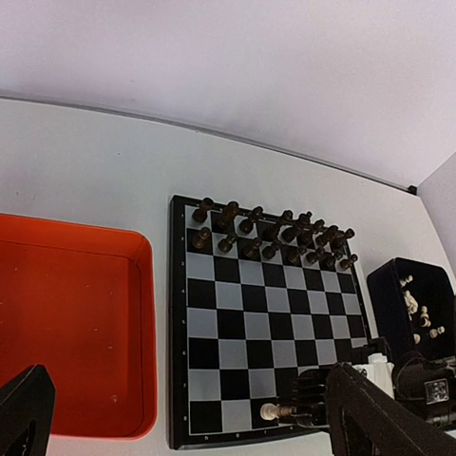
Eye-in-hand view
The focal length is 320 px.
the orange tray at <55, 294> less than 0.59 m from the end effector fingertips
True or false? true
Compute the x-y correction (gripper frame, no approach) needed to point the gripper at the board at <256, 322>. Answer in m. Right by 0.073 m, down by 0.154 m.
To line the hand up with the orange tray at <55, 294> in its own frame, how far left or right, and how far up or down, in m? Left by 0.131 m, down by 0.102 m.
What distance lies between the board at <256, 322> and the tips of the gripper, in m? Roughly 0.260 m.
